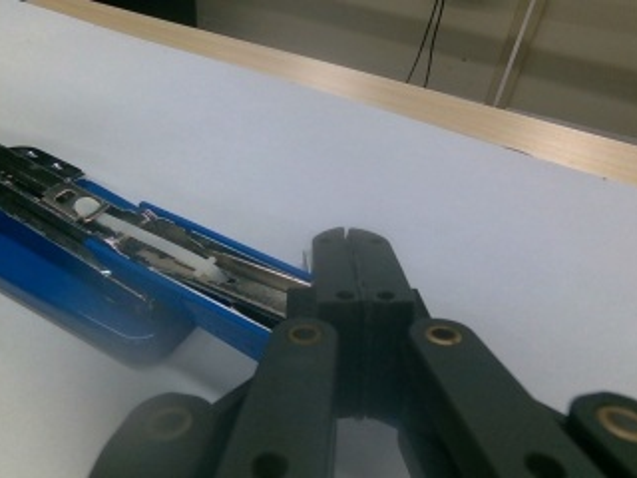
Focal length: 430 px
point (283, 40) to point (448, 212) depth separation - 47.0 inches.
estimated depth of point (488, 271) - 7.0 inches.
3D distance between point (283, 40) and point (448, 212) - 53.7 inches.
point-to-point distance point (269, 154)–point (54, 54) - 8.2 inches.
